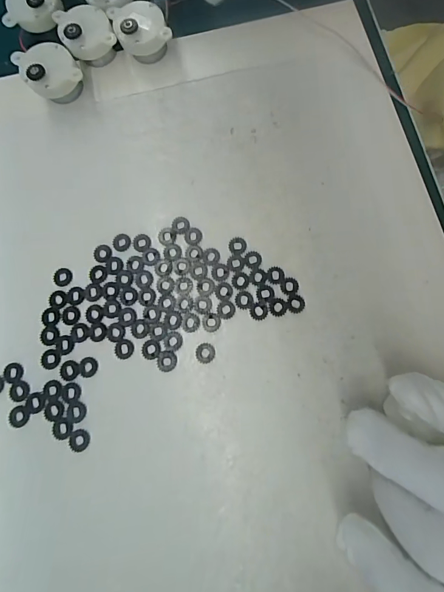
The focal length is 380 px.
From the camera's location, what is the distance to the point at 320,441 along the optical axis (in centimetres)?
22.6

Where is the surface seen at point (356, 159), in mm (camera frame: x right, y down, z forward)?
(84, -86, 220)

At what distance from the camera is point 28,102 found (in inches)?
9.46

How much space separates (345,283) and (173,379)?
11.1 cm

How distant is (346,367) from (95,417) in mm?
140

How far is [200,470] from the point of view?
0.23 metres

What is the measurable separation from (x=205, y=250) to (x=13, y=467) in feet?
0.50

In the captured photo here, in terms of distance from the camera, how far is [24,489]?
239mm

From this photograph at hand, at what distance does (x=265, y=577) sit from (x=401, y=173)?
0.738ft

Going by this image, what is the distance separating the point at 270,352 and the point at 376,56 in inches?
8.08

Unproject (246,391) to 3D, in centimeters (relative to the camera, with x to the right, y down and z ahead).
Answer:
(1.4, 4.8, 22.9)

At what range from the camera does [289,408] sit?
22.8 cm

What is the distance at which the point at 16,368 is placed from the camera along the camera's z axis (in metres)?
0.24

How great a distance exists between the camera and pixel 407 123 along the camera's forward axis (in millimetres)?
218

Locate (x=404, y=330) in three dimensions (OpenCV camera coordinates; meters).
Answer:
(0.103, 0.016, 0.222)

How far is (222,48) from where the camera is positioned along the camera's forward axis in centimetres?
23.1

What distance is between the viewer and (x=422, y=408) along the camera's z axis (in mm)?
181

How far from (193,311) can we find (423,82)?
0.850 feet
